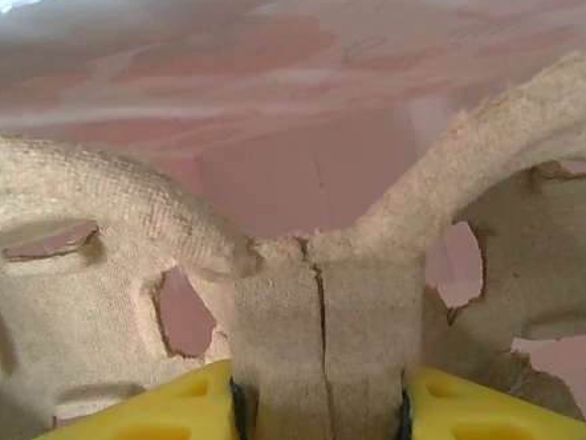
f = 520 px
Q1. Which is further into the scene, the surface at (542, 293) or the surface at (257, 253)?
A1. the surface at (542, 293)

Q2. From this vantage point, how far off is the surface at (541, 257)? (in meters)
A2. approx. 0.103 m

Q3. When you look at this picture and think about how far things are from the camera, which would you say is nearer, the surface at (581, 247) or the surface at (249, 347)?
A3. the surface at (249, 347)

